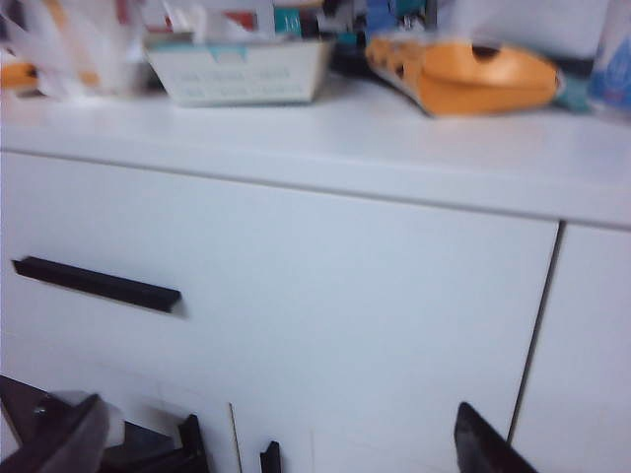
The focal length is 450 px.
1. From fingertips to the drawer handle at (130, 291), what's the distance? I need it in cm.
Roughly 24.9 cm
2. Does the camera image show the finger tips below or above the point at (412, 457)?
Above
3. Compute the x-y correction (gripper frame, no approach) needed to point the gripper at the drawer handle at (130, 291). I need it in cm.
12.7 cm left, then 11.5 cm down
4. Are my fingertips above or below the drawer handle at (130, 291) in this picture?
Below
